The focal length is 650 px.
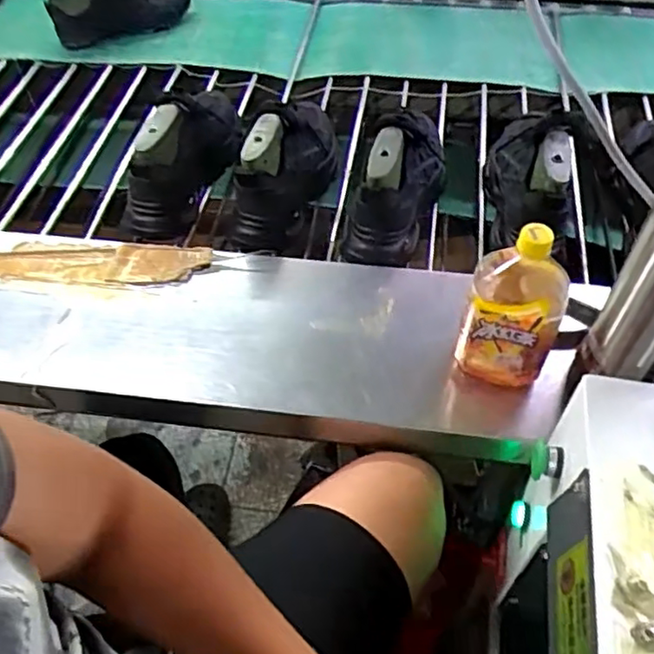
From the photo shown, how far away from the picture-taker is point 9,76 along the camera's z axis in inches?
57.18

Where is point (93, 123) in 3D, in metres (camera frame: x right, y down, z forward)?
(-0.634, -0.552, 1.777)

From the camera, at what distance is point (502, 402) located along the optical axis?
2.445 ft

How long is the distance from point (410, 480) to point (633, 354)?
0.864 ft

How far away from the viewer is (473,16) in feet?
5.073

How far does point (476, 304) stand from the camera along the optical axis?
2.185 ft

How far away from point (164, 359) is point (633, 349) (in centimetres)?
52.7

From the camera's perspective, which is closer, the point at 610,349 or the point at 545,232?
the point at 545,232

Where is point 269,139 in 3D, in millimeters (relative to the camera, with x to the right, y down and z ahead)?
(-80, -259, 903)

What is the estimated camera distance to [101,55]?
1.368 m

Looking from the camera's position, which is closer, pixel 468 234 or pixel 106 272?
pixel 106 272

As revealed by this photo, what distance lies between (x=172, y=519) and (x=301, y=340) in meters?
0.357

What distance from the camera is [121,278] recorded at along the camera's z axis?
0.879m

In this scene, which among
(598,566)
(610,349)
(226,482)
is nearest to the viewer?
(598,566)

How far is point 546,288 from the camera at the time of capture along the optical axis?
0.673 metres

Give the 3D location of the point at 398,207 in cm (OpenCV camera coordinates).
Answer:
(9.6, -16.0, 87.8)

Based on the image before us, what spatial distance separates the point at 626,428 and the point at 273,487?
43.03 inches

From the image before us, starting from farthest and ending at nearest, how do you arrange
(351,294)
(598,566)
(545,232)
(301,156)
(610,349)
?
(301,156) > (351,294) > (610,349) > (545,232) > (598,566)

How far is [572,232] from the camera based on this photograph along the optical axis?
88.7 centimetres

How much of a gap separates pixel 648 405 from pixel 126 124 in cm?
153.5

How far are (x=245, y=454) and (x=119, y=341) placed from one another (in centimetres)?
83.4

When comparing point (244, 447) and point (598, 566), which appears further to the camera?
point (244, 447)

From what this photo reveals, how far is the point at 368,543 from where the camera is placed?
0.650 metres
